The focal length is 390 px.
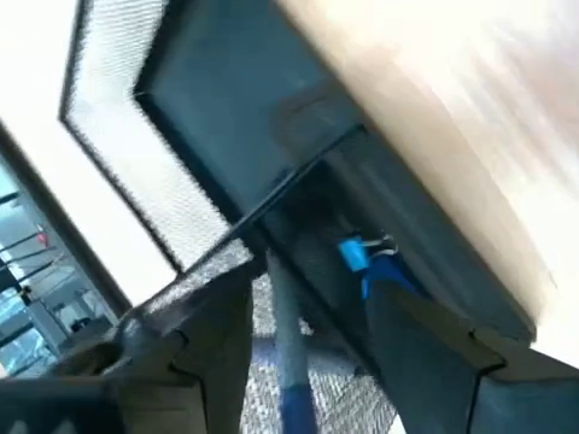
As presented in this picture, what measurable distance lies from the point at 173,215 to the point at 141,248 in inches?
2.83

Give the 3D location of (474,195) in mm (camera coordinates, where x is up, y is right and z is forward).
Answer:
(7, 65, 139)

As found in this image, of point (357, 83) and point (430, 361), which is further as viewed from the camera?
point (357, 83)

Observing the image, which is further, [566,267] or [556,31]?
[566,267]

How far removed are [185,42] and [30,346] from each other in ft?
9.035

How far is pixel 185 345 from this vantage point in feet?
0.215

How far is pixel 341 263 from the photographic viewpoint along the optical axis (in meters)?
0.189

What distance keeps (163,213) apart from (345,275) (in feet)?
0.465

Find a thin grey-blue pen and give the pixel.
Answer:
[284, 344]

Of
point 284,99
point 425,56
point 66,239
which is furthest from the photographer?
point 66,239

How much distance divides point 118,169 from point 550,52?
0.849 ft

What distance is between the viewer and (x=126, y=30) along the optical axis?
0.208 m

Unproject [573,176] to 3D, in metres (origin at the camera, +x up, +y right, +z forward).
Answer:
(0.012, 0.085, 0.120)

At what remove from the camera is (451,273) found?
6.18 inches

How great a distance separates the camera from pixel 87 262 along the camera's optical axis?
1.219 feet

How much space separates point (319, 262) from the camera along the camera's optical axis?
198mm

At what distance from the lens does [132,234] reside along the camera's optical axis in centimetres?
31.2

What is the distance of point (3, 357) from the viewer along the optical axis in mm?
2196
